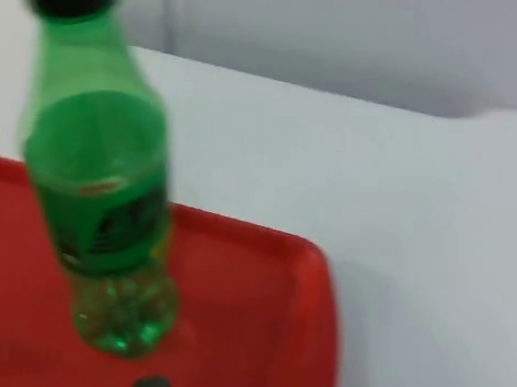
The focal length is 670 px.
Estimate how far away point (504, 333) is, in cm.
40.5
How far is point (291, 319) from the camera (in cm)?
40.5
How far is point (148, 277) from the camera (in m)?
0.34
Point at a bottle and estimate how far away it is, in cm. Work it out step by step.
Position in the image: (94, 117)
Edge pixels: (25, 161), (167, 152)
Size in pixels = √((167 − 25)² + (161 − 152)²) = 142 px
Physical size ≈ 5.7 cm
Depth = focal length × physical size / size in pixels = 670 × 5.7 / 142 = 26.9 cm
